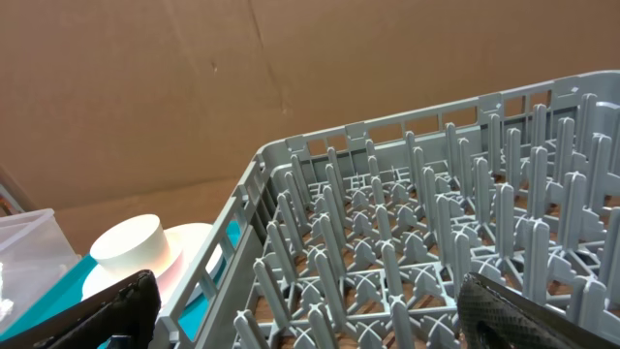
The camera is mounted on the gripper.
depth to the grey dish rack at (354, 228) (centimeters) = 38.7
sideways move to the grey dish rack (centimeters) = right: 5.6
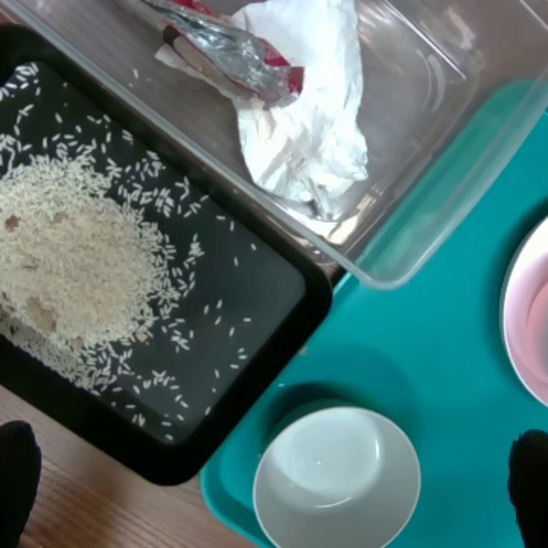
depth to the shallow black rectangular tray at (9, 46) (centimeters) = 31.5
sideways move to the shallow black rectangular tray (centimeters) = left: 17.2
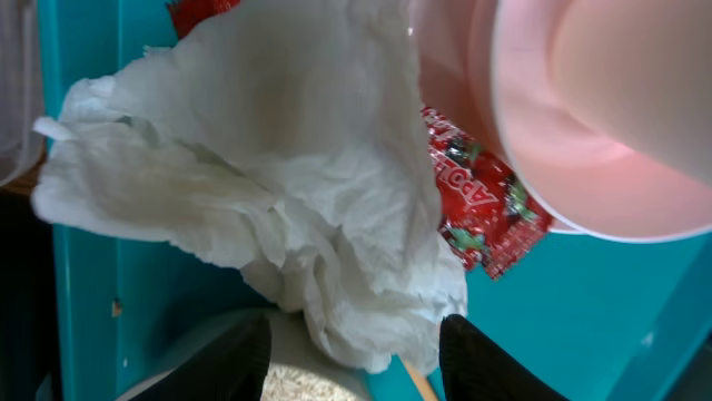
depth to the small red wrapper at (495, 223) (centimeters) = 12.2
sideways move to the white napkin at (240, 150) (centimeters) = left: 3.4
